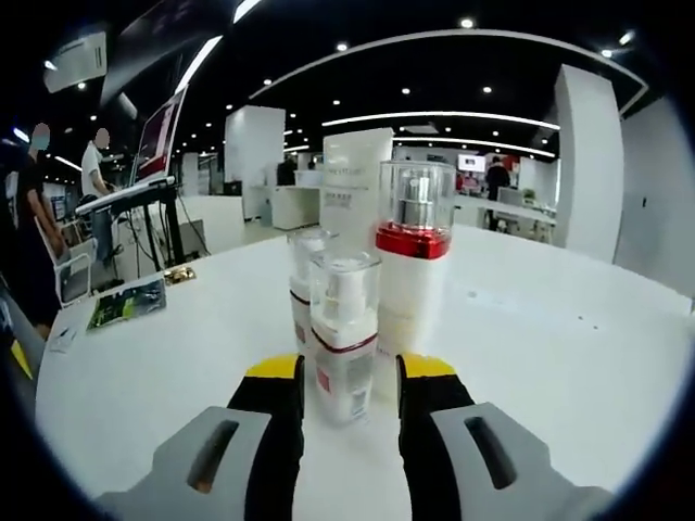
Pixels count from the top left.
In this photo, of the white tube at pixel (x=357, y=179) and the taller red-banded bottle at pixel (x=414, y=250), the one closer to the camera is the taller red-banded bottle.
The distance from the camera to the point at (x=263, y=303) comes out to 30.0 centimetres.
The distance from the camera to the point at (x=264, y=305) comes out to 29.6 centimetres.
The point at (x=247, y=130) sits 365.3 centimetres from the camera.
